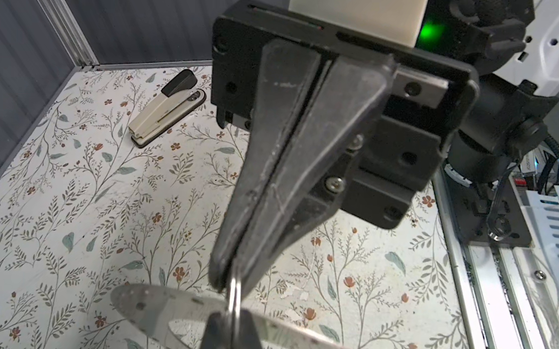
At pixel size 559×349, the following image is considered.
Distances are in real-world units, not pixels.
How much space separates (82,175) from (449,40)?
0.546 metres

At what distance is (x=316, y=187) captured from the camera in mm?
142

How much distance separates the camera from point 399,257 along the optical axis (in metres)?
0.432

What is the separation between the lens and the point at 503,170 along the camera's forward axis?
439 millimetres

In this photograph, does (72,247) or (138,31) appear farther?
(138,31)

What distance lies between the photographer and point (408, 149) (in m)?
0.144

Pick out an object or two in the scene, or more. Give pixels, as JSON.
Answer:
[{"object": "keyring", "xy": [147, 303]}]

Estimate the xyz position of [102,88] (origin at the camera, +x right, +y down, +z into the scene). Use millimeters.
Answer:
(-380, -172, 666)

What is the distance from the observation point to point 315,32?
13.0 cm

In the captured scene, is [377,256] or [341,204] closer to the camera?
[341,204]

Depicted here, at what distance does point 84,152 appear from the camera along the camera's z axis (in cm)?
56.5

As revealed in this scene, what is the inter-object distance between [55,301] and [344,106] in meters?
0.472

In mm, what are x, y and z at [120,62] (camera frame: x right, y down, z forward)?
(-405, -266, 785)

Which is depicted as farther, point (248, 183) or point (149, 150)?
point (149, 150)

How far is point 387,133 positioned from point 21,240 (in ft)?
1.820

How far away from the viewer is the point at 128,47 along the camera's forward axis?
74.8cm

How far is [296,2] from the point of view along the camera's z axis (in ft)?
0.464

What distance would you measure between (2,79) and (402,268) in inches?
28.99
